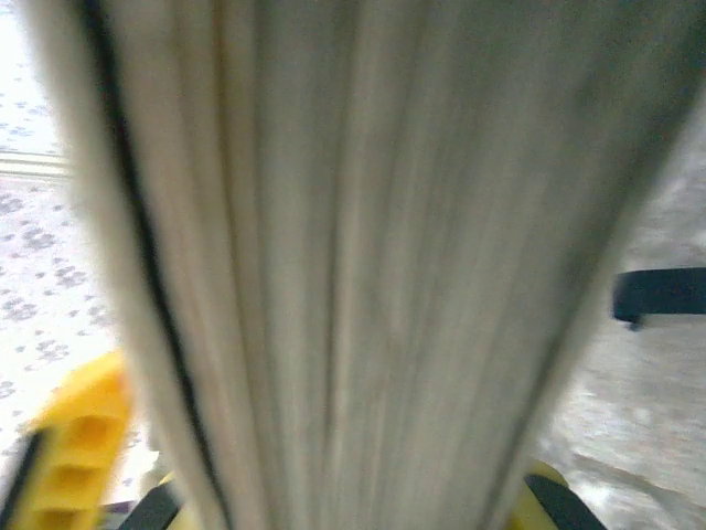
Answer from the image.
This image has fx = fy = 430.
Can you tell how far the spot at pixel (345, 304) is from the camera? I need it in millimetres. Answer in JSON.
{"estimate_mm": 57}

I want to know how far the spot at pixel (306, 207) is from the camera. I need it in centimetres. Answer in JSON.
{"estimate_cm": 5.4}

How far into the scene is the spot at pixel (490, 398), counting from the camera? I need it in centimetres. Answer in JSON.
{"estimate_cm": 6.1}

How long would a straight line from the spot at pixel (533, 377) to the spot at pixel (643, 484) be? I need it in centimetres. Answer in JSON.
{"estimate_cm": 27.1}

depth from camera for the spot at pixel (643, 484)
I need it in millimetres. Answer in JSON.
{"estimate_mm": 256}

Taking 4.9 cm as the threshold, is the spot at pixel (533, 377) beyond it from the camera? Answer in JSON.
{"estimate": true}

